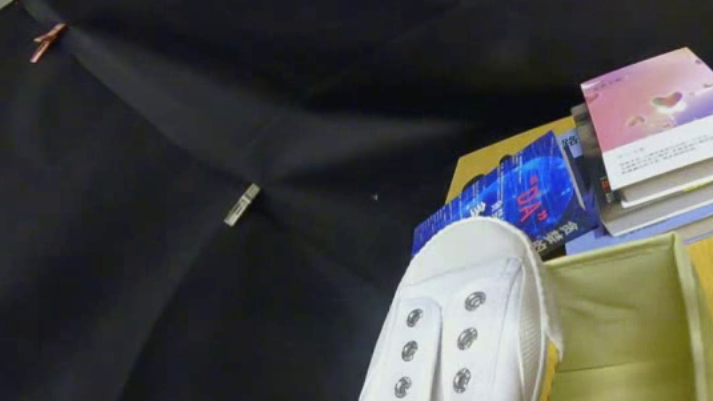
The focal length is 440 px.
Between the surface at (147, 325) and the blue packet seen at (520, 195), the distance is 71 centimetres.
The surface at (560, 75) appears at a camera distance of 64 centimetres.
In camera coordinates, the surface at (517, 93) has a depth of 70 centimetres.
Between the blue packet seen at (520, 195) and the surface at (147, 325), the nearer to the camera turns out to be the blue packet seen at (520, 195).
